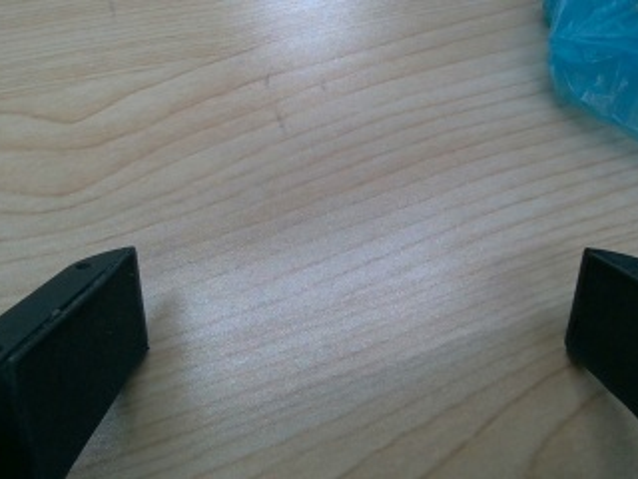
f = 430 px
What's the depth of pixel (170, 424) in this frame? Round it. Looks like 3 inches.
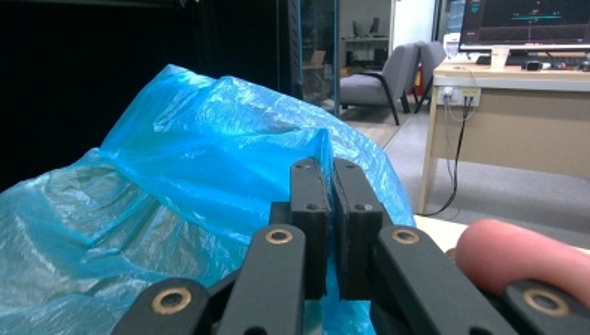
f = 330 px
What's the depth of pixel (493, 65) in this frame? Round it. Looks like 59 inches.
